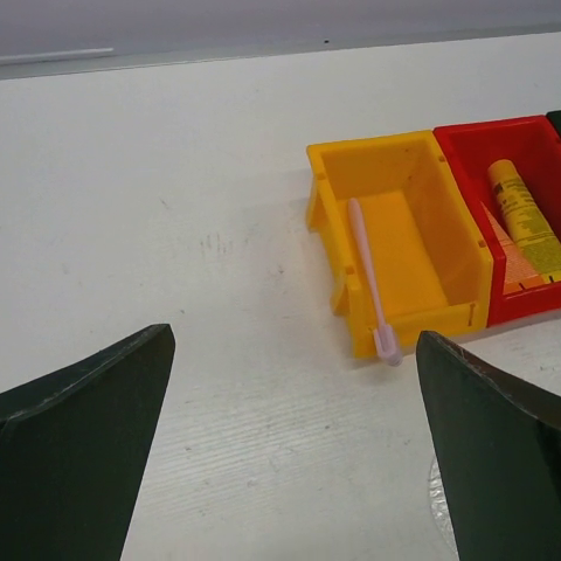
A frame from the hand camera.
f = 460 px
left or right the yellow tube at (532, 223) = right
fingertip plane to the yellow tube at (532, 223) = 0.24 m
